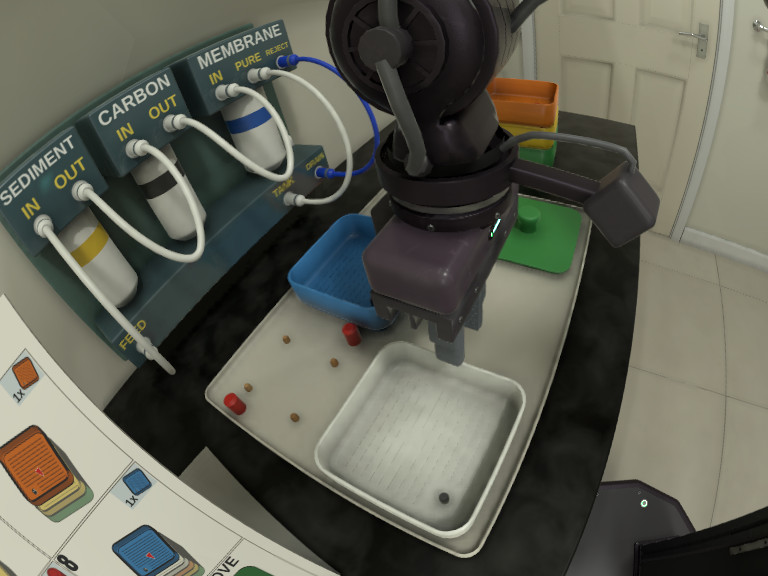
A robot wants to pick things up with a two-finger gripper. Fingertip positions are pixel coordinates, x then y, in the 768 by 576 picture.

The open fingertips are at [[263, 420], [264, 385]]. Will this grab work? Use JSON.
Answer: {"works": false, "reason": "misses"}

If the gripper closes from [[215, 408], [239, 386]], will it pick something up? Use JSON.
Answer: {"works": false, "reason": "slips"}

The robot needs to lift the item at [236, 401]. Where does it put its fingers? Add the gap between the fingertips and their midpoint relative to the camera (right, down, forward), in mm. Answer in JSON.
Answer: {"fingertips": [[226, 419], [249, 394]], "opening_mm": 37, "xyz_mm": [-151, 123, 347]}

